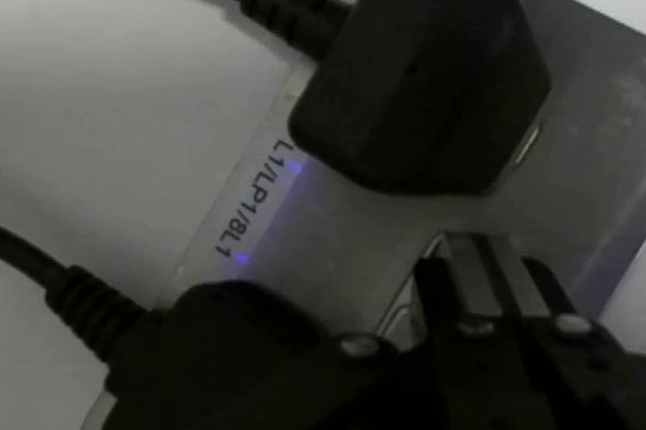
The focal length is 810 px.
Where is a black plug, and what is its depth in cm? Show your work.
Location: (421, 103)
Endpoints: (292, 112), (526, 21)
Size in pixels = √((526 − 292)² + (112 − 21)²) = 251 px
Physical size ≈ 4.9 cm
Depth = focal length × physical size / size in pixels = 810 × 4.9 / 251 = 15.8 cm
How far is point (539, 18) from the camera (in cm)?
17.5
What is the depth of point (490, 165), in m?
0.161
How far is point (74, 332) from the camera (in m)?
0.181
